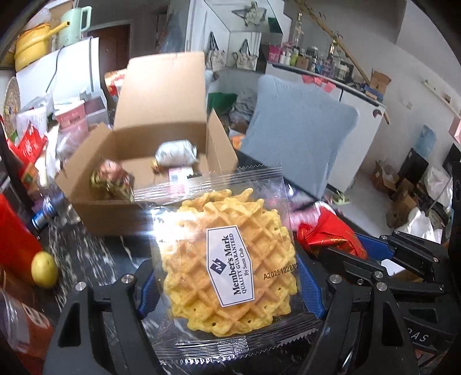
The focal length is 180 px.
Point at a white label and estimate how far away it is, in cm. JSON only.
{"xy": [228, 258], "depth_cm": 8.5}
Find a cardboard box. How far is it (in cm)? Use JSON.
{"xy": [160, 106], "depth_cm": 35.8}
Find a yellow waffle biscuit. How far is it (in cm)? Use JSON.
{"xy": [188, 285], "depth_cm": 7.7}
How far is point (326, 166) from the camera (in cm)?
59.7
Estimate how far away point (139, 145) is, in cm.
37.6
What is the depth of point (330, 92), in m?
1.06
